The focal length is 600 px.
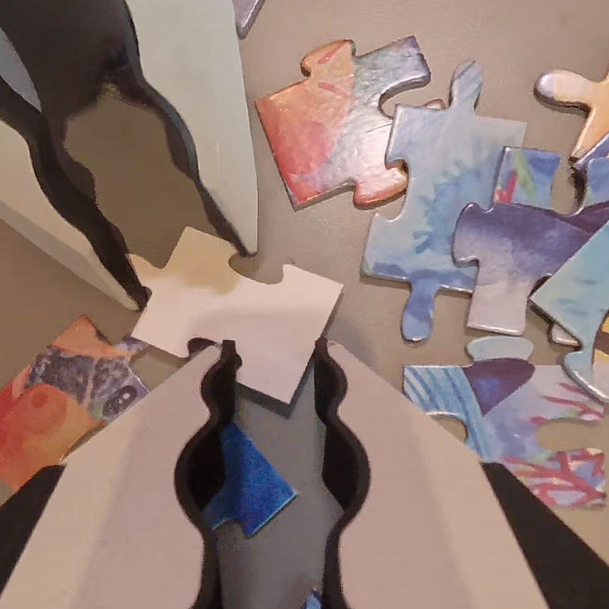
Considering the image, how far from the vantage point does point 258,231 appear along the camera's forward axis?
168mm

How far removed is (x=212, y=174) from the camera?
14.1cm

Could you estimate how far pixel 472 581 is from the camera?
7.1 centimetres

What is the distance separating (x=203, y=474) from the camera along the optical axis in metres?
0.10

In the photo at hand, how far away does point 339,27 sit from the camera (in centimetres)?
18.4

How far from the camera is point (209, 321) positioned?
0.16 m

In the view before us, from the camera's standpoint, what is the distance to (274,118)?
0.577ft

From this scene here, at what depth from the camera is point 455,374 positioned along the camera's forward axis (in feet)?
0.49
